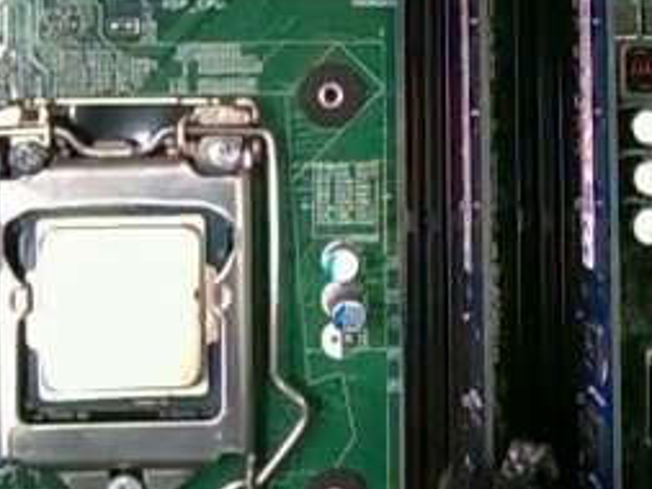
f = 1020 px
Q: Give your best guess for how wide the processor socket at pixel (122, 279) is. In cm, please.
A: 3.1
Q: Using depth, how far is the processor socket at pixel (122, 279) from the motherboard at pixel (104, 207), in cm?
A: 1.3
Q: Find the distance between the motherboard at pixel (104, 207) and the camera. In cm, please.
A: 18.3
